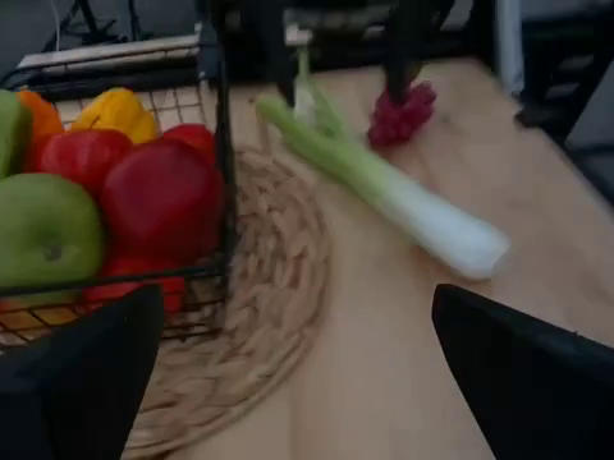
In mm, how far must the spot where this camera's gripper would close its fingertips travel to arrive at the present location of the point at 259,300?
250

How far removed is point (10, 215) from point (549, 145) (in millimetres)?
543

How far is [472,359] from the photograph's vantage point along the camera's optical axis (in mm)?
93

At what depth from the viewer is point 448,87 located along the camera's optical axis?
0.60 metres

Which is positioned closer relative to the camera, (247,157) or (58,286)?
(58,286)

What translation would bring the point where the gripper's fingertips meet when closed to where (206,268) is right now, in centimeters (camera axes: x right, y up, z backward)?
(-5.4, -0.1, -10.9)

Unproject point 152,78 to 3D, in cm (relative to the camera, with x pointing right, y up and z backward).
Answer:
(-24.0, 23.6, -62.5)

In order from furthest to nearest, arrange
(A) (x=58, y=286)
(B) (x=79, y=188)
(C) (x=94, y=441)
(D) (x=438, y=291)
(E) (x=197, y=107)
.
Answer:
(E) (x=197, y=107)
(B) (x=79, y=188)
(A) (x=58, y=286)
(D) (x=438, y=291)
(C) (x=94, y=441)

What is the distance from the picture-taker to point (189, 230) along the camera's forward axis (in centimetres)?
26.0

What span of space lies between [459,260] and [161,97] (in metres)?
0.48

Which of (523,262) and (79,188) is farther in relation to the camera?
(523,262)

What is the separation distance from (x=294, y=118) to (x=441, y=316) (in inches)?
16.14

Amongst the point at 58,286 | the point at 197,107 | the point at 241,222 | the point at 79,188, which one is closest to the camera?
the point at 58,286

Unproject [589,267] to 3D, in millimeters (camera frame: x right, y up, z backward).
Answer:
(251, -34, -392)

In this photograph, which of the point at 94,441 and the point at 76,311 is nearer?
the point at 94,441

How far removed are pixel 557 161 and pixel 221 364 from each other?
1.405ft

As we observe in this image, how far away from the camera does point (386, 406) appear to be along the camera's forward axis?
0.30 m

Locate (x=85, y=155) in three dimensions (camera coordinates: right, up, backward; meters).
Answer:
(-0.153, 0.052, -0.272)

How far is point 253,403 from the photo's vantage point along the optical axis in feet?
0.97

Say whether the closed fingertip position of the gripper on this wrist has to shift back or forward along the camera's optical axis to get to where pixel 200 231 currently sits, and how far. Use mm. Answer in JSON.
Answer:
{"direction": "forward", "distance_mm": 156}

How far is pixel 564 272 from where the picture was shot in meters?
0.39

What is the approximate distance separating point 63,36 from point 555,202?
11.163ft

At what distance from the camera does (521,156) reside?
49.7cm

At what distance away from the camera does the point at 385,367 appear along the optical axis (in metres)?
0.32

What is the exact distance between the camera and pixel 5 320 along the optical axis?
0.846ft

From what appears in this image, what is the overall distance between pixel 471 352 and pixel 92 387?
0.253 feet

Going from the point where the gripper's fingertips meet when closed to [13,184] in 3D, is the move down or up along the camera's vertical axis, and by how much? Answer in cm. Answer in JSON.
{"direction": "up", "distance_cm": 4.6}
